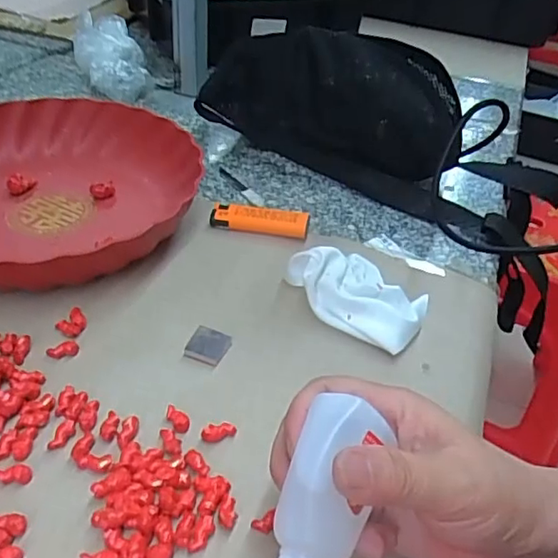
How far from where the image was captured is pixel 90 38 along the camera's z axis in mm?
662

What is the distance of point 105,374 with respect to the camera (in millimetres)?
346

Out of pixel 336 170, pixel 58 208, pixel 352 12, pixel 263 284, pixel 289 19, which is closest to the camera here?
pixel 263 284

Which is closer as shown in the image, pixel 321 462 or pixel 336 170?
pixel 321 462

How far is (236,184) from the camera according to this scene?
0.53 meters

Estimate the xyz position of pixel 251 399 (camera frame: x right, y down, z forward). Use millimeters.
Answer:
(-16, 71, 336)

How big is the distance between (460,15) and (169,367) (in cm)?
83.0

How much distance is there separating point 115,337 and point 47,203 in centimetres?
17.7

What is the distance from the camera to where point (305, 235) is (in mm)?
460

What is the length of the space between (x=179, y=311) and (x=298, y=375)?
96mm

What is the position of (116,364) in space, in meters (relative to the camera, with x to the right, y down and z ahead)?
(-0.100, 0.053, 0.351)

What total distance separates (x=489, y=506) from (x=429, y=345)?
0.16m

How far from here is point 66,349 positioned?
1.148ft

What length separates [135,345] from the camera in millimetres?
364

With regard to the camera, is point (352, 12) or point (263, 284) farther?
point (352, 12)

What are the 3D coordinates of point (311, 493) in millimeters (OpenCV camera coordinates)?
(12, 80, 217)

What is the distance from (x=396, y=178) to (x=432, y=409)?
0.29m

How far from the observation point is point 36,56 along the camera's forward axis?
2.464 feet

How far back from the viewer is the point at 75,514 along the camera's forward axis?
10.96 inches

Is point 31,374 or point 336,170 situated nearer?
point 31,374

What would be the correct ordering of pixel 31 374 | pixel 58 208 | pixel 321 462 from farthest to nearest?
pixel 58 208 > pixel 31 374 > pixel 321 462

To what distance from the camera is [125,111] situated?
530mm

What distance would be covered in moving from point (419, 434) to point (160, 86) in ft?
1.89
